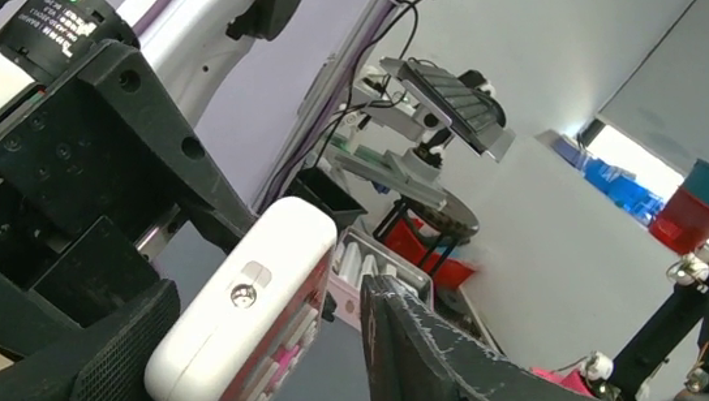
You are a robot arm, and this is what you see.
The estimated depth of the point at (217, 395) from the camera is ten centimetres.
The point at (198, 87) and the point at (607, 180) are two hundred ninety-four centimetres apart.
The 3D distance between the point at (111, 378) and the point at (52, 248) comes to twelve centimetres.
